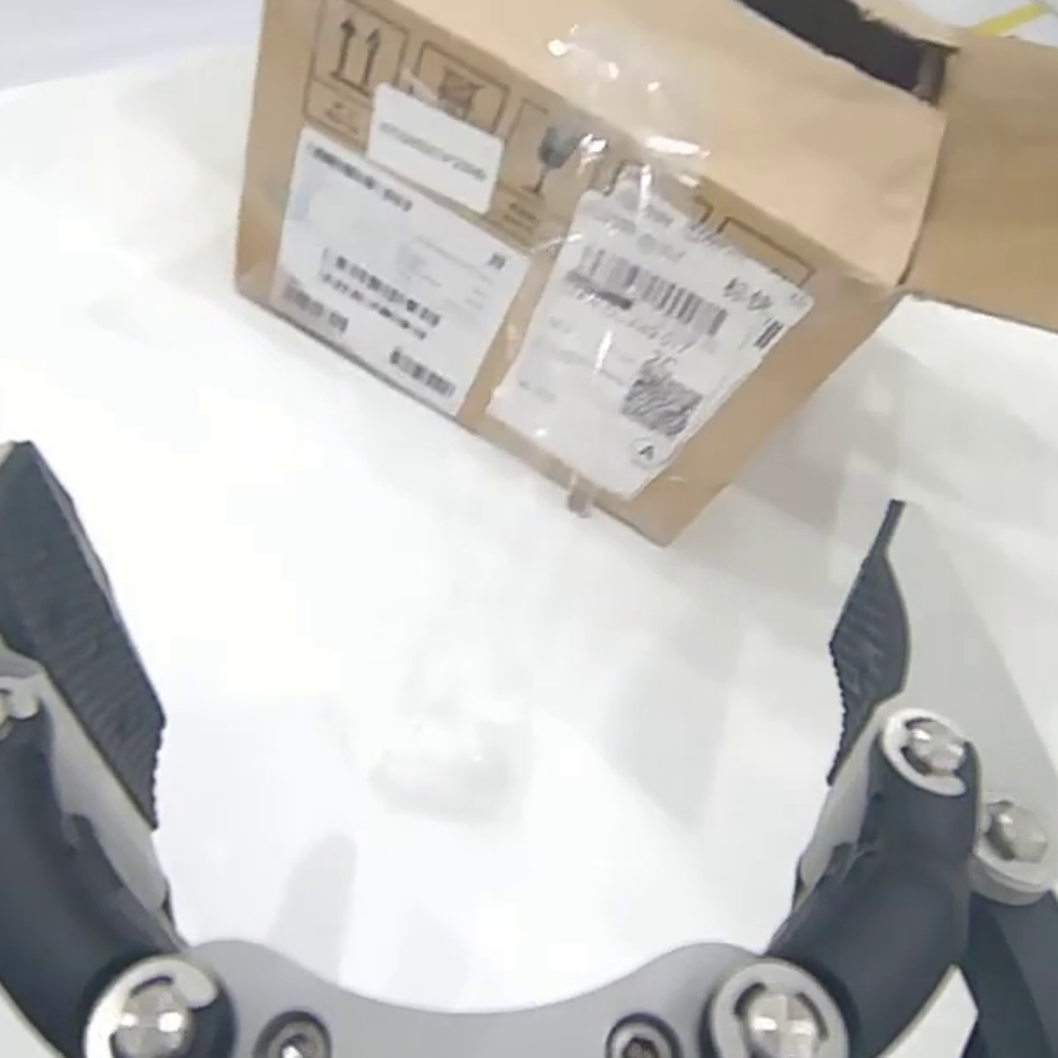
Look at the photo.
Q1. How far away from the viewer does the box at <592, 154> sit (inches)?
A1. The depth is 11 in.

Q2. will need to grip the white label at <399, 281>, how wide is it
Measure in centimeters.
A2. 10 cm, roughly.

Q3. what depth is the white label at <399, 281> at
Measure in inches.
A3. I'd say 13 in.

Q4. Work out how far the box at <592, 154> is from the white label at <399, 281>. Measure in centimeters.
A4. About 10 cm, straight-line.

